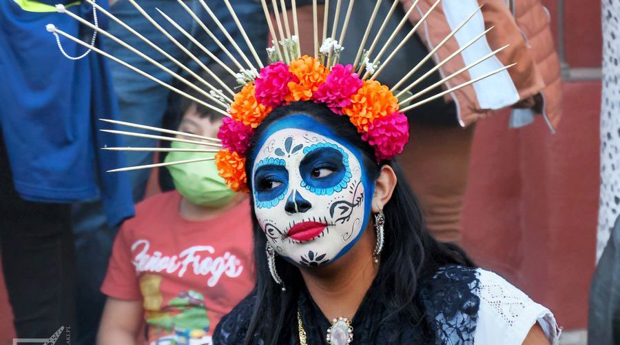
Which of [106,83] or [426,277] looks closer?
[426,277]

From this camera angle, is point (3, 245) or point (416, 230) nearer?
point (416, 230)

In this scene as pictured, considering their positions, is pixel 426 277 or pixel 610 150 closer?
pixel 426 277

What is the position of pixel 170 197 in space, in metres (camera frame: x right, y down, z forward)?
(-0.56, 0.10, 3.76)

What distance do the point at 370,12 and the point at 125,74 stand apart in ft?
3.32

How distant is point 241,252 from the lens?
3.70 m

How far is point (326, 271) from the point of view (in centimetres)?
241

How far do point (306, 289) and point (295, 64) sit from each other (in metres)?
0.61

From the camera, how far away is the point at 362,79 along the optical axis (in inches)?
96.4

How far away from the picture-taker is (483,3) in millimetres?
3844

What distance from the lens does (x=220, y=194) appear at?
3.70 m

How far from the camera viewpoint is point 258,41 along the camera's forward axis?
3727 millimetres

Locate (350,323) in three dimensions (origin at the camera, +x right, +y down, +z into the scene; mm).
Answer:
(105, 387, 2408)

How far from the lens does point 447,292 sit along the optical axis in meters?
2.34

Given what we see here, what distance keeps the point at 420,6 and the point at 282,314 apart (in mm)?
1694

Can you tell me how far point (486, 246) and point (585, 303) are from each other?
0.50 m

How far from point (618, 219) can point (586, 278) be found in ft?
2.47

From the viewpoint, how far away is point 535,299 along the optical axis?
4.07 meters

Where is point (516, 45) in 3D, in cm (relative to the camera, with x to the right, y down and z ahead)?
(86, -53, 390)

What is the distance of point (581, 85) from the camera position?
406cm

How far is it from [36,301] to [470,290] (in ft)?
6.42
